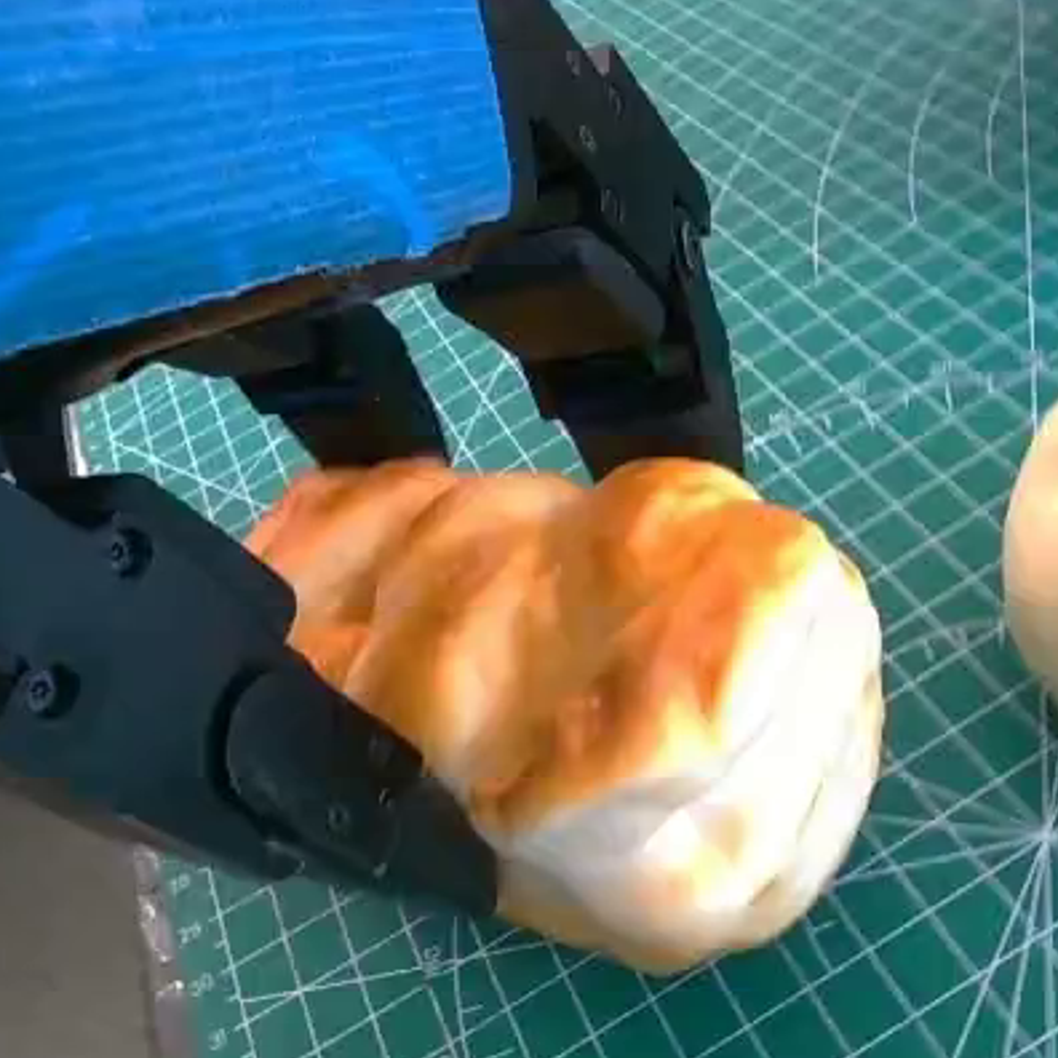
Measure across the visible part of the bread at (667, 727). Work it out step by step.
Real span ≈ 6.9 cm
Endpoints: (473, 476), (806, 907)
Apparent span = √((806 - 473)² + (907 - 476)²) = 545 px
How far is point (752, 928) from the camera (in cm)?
12.3
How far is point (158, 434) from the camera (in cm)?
26.3
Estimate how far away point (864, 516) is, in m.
0.183
